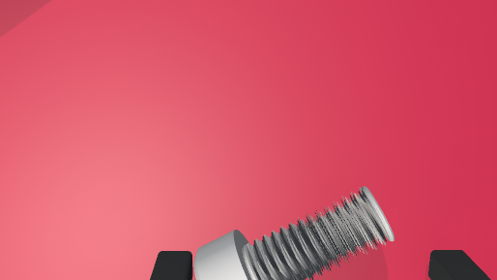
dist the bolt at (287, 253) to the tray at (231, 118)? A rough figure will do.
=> approx. 4 cm
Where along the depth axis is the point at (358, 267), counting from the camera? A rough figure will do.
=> approx. 14 cm
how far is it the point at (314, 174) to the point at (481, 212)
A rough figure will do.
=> approx. 5 cm
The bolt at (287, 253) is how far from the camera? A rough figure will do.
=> approx. 12 cm
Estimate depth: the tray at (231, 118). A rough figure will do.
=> approx. 13 cm
